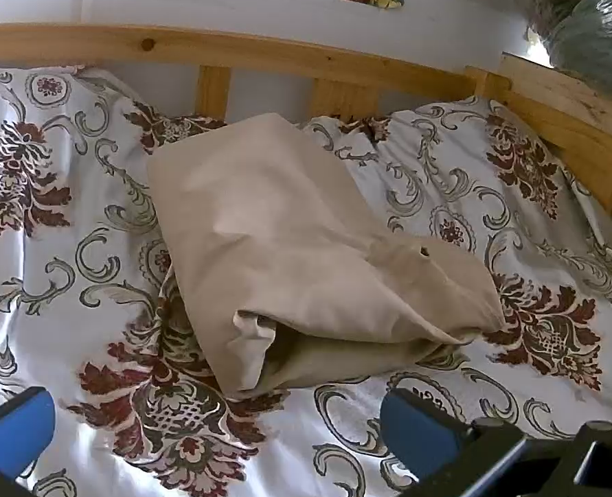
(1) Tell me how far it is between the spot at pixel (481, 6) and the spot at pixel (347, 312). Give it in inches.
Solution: 34
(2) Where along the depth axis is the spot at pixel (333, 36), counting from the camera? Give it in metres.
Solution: 0.86
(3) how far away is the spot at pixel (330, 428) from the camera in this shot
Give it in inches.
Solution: 14
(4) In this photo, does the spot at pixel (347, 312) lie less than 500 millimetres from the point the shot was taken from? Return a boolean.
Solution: true
